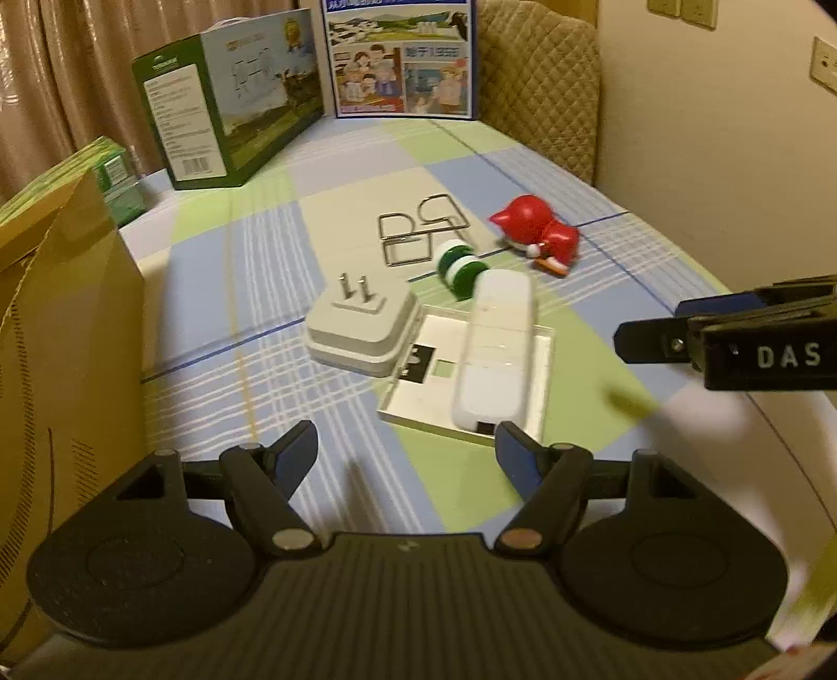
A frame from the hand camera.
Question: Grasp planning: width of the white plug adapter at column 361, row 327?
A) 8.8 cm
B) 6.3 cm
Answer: B) 6.3 cm

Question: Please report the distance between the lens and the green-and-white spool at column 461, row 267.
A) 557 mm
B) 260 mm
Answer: B) 260 mm

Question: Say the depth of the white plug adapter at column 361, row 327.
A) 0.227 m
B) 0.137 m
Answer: A) 0.227 m

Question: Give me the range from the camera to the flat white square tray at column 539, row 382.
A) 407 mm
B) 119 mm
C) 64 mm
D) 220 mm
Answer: D) 220 mm

